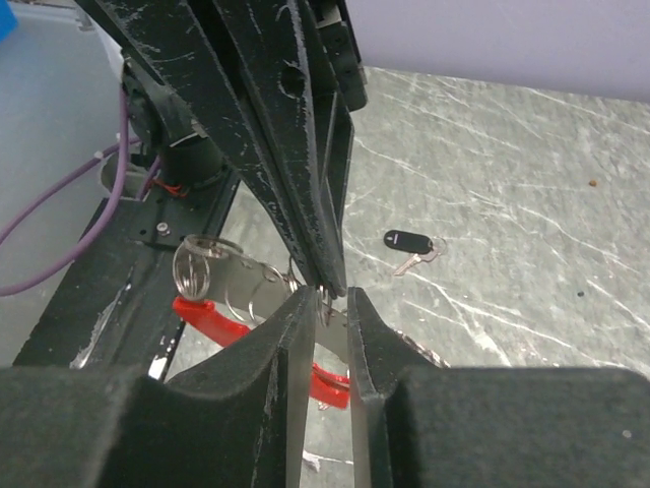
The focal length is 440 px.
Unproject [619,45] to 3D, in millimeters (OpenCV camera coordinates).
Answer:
(398, -269, 571)

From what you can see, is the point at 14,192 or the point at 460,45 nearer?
the point at 14,192

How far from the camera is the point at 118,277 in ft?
1.345

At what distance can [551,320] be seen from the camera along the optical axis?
0.392m

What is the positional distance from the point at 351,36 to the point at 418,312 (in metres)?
0.282

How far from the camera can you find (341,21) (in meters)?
0.155

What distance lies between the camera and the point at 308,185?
0.487 ft

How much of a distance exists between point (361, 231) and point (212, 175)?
0.163 metres

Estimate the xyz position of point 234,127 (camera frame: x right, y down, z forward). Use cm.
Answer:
(-2.9, -3.7, 14.2)

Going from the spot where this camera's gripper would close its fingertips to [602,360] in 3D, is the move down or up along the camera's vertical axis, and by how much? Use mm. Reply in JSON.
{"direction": "down", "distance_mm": 84}

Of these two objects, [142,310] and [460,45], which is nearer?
[142,310]

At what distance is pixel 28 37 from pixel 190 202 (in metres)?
0.413

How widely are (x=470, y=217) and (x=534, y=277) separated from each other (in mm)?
89

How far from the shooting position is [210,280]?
0.191 m

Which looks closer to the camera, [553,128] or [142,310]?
[142,310]

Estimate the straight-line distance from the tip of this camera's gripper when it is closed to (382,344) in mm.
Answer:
58

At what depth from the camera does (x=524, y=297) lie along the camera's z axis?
1.333 feet

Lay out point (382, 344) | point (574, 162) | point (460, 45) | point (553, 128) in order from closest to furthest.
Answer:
1. point (382, 344)
2. point (574, 162)
3. point (553, 128)
4. point (460, 45)

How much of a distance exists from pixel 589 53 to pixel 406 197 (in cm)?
36.6

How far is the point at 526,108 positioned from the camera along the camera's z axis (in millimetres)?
569

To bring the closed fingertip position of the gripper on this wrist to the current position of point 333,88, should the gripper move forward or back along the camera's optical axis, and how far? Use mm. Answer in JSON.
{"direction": "forward", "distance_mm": 25}

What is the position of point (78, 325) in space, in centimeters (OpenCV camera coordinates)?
(-20.8, 6.9, 38.1)

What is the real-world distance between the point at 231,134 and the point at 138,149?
0.365m

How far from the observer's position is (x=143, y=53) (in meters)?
0.126

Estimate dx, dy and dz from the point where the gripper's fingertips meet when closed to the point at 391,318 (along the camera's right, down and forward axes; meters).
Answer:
(0.058, 0.049, 0.244)

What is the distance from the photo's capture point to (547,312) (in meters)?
0.398

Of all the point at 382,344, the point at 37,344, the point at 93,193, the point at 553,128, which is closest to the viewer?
the point at 382,344
